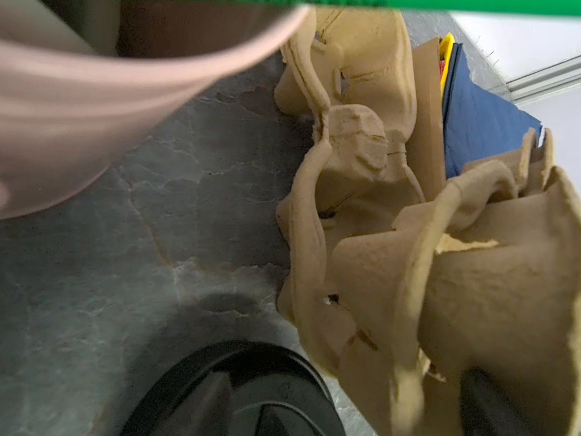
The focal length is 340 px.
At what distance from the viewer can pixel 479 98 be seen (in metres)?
0.258

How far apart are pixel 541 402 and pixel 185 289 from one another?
0.433ft

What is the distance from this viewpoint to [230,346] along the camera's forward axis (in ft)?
0.501

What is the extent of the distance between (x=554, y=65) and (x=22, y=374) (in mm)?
731

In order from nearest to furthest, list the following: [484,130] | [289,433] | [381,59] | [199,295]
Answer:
[289,433]
[199,295]
[381,59]
[484,130]

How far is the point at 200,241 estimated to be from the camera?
164mm

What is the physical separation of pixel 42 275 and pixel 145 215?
3.7cm

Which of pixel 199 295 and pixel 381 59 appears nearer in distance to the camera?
pixel 199 295

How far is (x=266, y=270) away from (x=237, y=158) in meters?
0.056

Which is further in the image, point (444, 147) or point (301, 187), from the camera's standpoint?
point (444, 147)

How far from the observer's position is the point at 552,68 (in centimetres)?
52.8

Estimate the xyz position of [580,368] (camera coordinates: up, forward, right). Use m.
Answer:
(-0.028, 0.063, 0.058)

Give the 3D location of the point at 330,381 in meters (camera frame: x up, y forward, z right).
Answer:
(-0.087, 0.202, 0.025)

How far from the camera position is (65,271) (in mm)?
134

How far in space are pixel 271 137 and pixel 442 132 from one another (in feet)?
0.367

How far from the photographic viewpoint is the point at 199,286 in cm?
16.2

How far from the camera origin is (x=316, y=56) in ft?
0.713

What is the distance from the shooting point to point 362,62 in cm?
22.3

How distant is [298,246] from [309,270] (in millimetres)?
10

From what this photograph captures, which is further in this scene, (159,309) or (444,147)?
(444,147)

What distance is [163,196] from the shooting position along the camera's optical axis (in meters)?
0.157

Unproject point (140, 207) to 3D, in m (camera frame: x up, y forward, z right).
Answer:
(0.005, 0.151, -0.059)

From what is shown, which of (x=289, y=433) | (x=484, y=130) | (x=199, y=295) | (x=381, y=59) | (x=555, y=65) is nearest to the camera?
(x=289, y=433)
